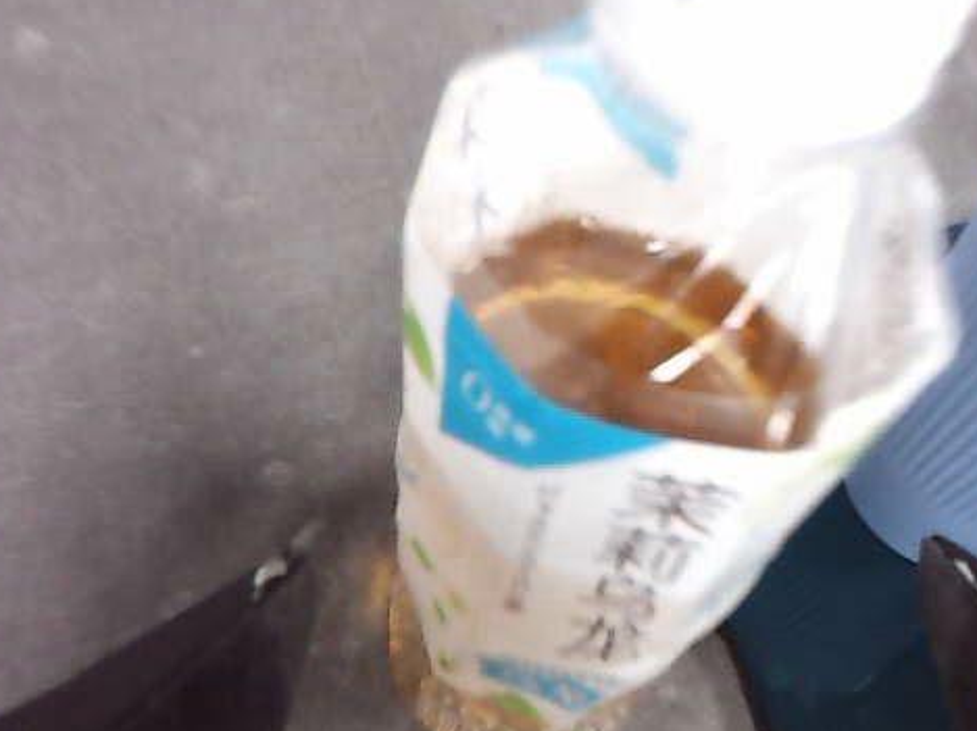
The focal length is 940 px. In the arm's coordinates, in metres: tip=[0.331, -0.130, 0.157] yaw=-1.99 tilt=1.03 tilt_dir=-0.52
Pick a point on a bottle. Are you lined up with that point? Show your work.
Bottle: at (644, 407)
Spot straight below the gripper: (627, 570)
Offset right in the picture ~ -0.005 m
Offset up in the picture ~ -0.002 m
Picture right, in the arm's axes = (cos(yaw), sin(yaw)) = (cos(-1.99), sin(-1.99)) = (-0.407, -0.913)
Picture up, in the arm's axes = (-sin(yaw), cos(yaw)) = (0.913, -0.407)
Move = offset right * picture right + offset up * picture up = -0.005 * (-0.407, -0.913) + (-0.002) * (0.913, -0.407) = (0.000, 0.005) m
Target = tip + move = (0.331, -0.130) + (0.000, 0.005) = (0.331, -0.125) m
Length of the move = sqrt(0.000**2 + 0.005**2) = 0.005 m
Lined up (within 0.02 m)? 0.005 < 0.02, so yes
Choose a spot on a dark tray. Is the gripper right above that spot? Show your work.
Dark tray: at (873, 673)
Spot straight below the gripper: (627, 570)
Offset right in the picture ~ 0.090 m
Offset up in the picture ~ 0.035 m (as if seen from straight overhead; perspective puts the point's pixel below the landing spot)
Picture right, in the arm's axes = (cos(yaw), sin(yaw)) = (cos(-1.99), sin(-1.99)) = (-0.407, -0.913)
Picture up, in the arm's axes = (-sin(yaw), cos(yaw)) = (0.913, -0.407)
Move = offset right * picture right + offset up * picture up = 0.090 * (-0.407, -0.913) + 0.035 * (0.913, -0.407) = (-0.005, -0.096) m
Target = tip + move = (0.331, -0.130) + (-0.005, -0.096) = (0.326, -0.226) m
Length of the move = sqrt((-0.005)**2 + (-0.096)**2) = 0.096 m
Lined up (within 0.02 m)? 0.096 >= 0.02, so no
